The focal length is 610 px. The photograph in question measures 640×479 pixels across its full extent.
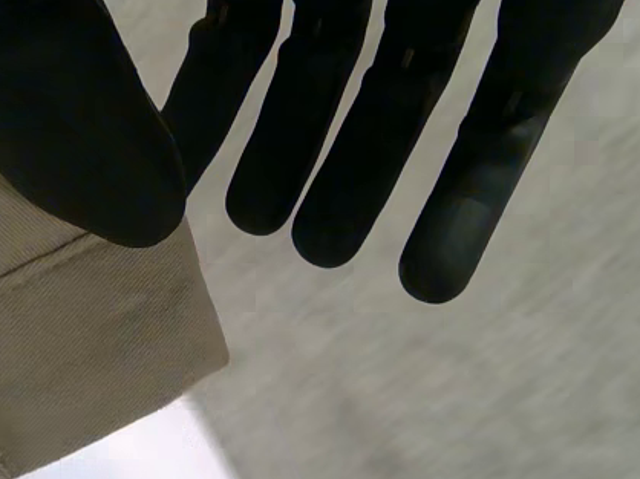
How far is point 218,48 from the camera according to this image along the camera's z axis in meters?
0.13

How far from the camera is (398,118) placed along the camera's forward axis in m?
0.13

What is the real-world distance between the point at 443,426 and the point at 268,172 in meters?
0.53

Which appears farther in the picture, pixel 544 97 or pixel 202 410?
pixel 202 410

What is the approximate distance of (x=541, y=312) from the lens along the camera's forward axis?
23.60 inches

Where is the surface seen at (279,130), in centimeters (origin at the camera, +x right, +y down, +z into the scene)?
(-0.9, -2.4, 13.8)

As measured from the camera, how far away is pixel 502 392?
0.60 metres

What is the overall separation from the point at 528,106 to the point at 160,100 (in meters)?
0.67

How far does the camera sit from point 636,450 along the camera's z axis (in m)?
0.57

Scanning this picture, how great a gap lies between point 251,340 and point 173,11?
41.0 centimetres

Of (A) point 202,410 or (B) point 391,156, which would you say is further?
(A) point 202,410

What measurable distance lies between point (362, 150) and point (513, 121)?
3.1 cm

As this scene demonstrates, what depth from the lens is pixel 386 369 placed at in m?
0.63

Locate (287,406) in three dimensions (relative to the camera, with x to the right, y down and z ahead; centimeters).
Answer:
(-3.6, 18.5, 65.7)

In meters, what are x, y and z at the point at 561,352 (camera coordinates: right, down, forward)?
(0.227, 0.108, 0.592)

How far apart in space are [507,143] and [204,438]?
614 millimetres

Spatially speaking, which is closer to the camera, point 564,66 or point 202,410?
point 564,66

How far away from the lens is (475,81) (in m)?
0.64

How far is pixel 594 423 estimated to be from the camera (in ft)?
1.90

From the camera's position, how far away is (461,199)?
0.12 meters

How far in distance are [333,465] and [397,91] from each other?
0.57 meters
